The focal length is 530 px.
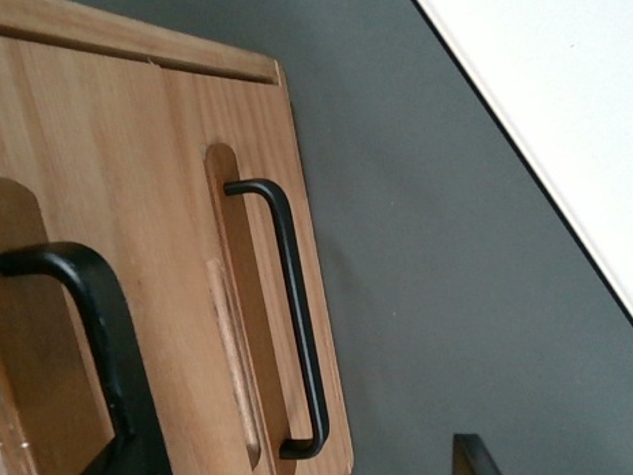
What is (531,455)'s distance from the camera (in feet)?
1.319

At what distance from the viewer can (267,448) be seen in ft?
0.988

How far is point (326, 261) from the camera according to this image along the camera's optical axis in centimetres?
42.4

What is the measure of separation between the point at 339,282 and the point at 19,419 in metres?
0.294

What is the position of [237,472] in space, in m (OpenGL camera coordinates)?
(-0.041, -0.122, -0.265)

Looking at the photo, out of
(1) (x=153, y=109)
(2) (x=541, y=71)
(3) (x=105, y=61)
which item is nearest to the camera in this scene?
(3) (x=105, y=61)

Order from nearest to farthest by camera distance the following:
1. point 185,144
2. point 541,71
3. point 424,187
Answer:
point 185,144 → point 541,71 → point 424,187

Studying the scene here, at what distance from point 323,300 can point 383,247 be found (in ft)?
0.215

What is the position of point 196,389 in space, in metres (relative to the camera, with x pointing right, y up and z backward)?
(-0.056, -0.071, -0.241)

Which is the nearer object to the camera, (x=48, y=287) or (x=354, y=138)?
(x=48, y=287)

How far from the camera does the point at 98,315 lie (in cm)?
14.3

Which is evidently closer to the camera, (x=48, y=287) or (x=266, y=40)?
(x=48, y=287)

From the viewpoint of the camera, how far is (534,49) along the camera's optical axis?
0.340 metres

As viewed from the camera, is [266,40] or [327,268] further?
[327,268]

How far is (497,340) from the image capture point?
39.2 centimetres

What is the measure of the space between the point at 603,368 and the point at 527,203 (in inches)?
5.25

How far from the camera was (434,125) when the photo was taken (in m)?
0.372

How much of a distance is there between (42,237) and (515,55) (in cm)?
30.4

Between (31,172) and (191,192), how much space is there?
0.094 meters

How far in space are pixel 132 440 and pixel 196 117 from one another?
18.0 centimetres

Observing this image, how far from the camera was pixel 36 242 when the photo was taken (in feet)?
0.535

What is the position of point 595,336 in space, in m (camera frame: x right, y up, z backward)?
(0.200, -0.071, -0.367)

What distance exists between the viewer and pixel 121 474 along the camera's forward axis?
0.125m
